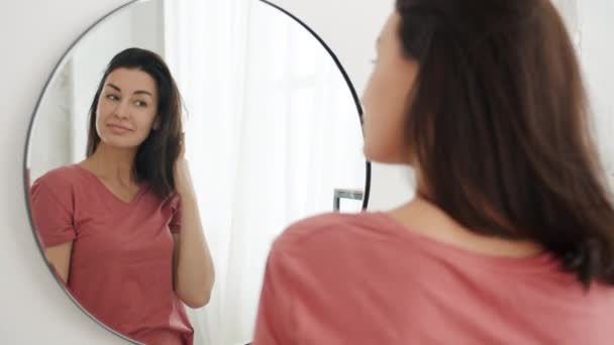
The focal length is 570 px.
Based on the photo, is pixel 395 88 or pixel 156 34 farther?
pixel 156 34

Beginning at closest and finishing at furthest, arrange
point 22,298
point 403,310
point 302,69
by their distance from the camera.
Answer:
1. point 403,310
2. point 22,298
3. point 302,69

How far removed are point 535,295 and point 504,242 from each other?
0.21 ft

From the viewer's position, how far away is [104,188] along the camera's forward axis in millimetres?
1026

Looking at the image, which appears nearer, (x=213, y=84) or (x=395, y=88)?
(x=395, y=88)

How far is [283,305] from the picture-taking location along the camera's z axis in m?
0.61

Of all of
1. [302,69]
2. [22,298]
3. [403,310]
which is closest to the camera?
[403,310]

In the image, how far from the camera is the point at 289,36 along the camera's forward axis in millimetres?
1176

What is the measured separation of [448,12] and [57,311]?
2.71 feet

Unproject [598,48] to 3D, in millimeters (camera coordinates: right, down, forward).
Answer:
(738, -314, 1457)

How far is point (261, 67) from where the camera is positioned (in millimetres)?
1151

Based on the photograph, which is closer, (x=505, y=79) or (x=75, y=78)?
(x=505, y=79)

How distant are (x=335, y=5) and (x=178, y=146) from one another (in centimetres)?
47

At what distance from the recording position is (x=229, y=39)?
3.66 ft

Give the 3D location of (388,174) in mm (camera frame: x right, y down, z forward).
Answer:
(182, 3, 1285)

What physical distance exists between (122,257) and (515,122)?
28.1 inches

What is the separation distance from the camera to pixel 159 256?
1.04m

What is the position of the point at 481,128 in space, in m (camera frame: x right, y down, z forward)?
(0.18, -0.05, 0.60)

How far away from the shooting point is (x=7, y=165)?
98 centimetres

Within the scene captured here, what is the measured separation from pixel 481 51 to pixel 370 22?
0.72m

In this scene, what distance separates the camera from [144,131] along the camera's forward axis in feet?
3.45

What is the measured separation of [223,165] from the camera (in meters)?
1.12

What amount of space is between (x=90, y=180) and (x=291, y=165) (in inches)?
15.4
